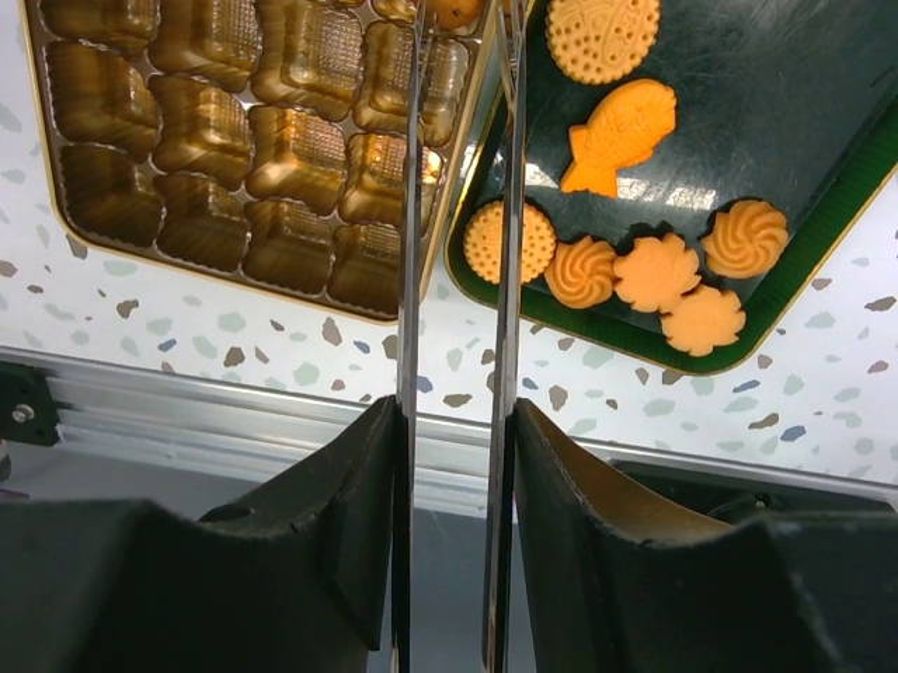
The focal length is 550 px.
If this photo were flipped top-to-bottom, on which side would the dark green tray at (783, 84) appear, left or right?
Right.
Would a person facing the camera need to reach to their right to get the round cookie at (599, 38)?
No.
